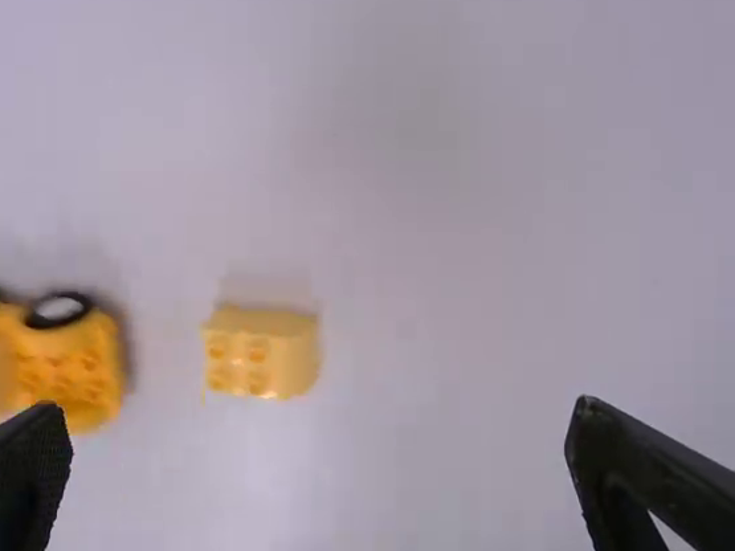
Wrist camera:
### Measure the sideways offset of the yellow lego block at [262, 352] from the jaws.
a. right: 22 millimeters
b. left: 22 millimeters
b.

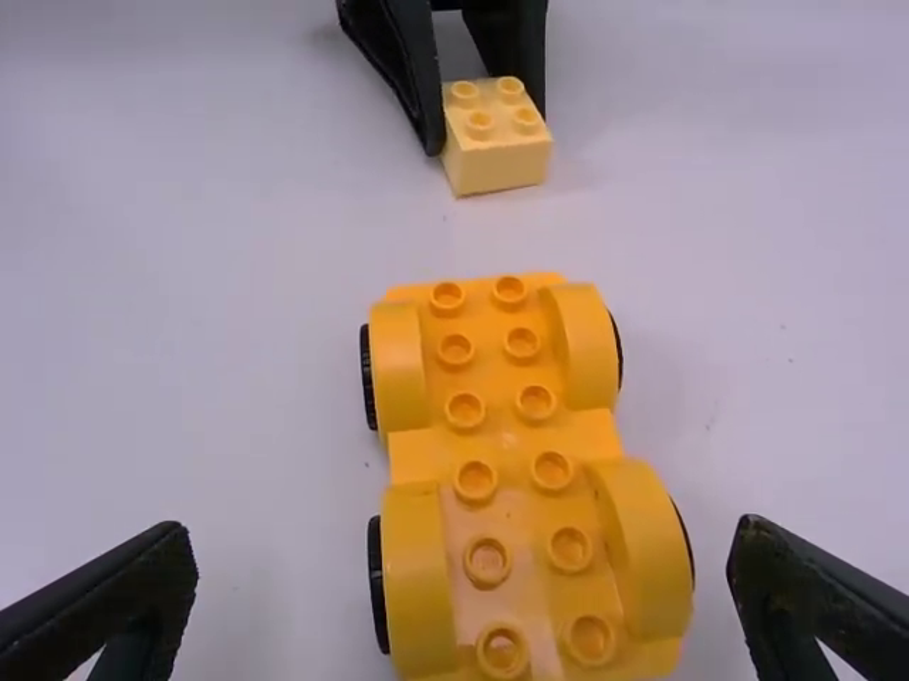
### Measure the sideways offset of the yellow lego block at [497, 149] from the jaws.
Right: 12 millimeters.

